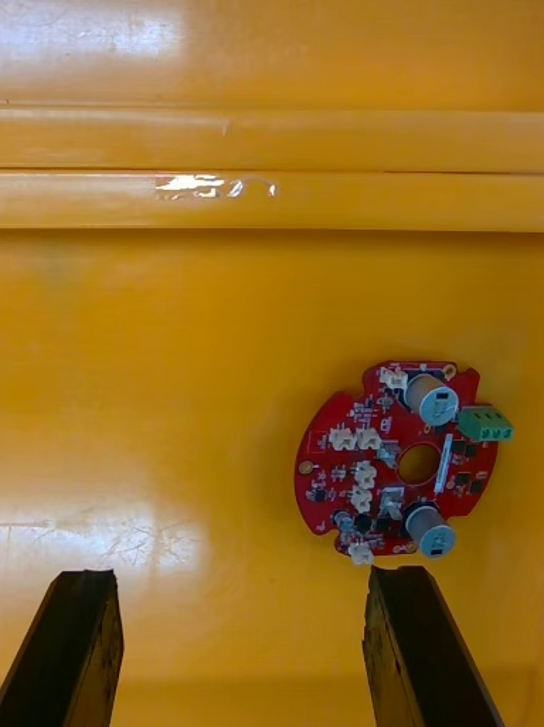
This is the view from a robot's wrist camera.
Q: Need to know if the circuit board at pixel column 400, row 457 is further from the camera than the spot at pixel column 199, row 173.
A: Yes
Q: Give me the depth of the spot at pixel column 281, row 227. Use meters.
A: 0.147 m
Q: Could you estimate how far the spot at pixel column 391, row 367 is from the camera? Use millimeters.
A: 219 mm
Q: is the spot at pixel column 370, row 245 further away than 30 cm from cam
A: No
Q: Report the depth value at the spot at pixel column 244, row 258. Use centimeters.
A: 21.1 cm
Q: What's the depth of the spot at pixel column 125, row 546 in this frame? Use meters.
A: 0.254 m
